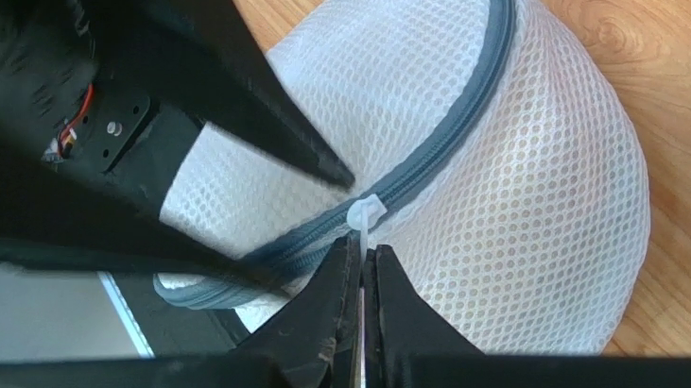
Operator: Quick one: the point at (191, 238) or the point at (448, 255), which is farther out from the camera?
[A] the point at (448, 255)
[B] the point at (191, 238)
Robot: A
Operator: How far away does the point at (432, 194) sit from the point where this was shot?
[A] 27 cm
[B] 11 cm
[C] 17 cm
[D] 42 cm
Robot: C
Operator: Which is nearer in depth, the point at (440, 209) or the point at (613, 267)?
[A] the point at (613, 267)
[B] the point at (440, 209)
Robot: B
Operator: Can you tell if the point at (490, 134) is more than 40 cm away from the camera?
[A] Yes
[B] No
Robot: B
